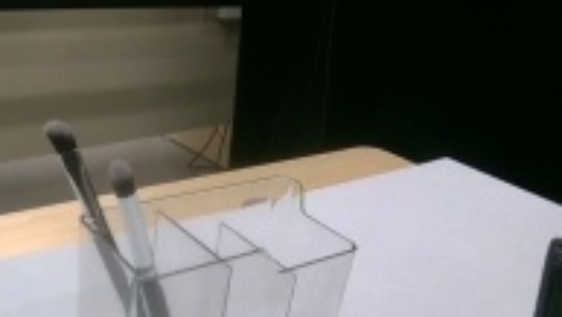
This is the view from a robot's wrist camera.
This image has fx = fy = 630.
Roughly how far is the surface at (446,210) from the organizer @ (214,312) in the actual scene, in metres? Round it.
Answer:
approx 0.39 metres
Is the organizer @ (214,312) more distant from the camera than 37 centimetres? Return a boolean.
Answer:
False
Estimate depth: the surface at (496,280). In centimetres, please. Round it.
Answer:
That's 50 centimetres.
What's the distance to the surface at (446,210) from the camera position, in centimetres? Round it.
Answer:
It's roughly 61 centimetres from the lens.
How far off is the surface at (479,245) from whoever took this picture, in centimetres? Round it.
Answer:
The camera is 55 centimetres from the surface at (479,245).
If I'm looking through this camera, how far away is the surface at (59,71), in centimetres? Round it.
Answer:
Approximately 158 centimetres.
